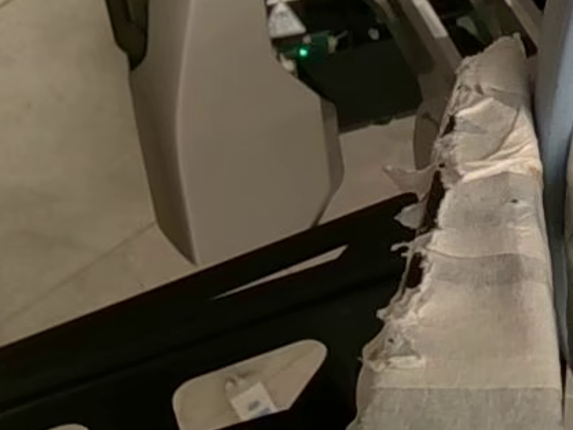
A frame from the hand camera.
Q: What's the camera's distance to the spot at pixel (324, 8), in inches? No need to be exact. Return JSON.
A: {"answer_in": 38}
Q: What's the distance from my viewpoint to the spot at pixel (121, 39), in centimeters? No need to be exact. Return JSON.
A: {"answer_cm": 85}
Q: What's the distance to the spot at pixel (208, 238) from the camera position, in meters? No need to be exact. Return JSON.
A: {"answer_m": 0.93}
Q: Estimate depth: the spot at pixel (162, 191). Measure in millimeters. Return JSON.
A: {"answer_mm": 921}
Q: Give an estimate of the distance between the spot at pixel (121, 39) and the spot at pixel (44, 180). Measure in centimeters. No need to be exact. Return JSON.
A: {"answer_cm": 32}
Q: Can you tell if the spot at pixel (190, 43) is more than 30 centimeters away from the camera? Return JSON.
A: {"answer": true}
